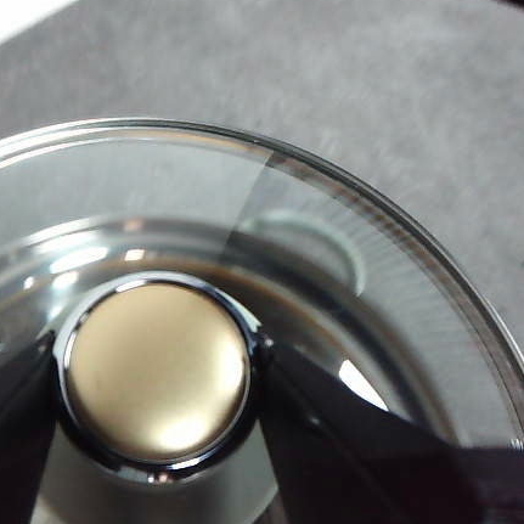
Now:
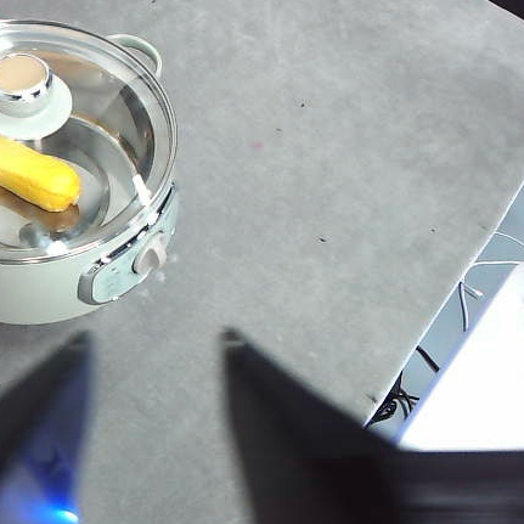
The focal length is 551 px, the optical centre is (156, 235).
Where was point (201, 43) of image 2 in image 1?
hidden
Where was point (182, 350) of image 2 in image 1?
out of view
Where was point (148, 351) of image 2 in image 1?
out of view
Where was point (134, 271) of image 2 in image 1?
out of view
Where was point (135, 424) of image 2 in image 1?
out of view
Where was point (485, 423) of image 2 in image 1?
out of view
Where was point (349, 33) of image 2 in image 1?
out of view
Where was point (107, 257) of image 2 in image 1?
out of view
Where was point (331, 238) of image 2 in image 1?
out of view
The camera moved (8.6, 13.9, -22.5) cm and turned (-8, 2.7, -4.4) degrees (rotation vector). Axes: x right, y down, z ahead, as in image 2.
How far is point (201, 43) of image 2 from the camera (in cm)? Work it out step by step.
Match in image 1: hidden, so can't triangulate
Depth ≈ 70.2 cm
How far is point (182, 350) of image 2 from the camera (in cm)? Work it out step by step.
Match in image 1: out of view, so can't triangulate
Depth ≈ 49.9 cm
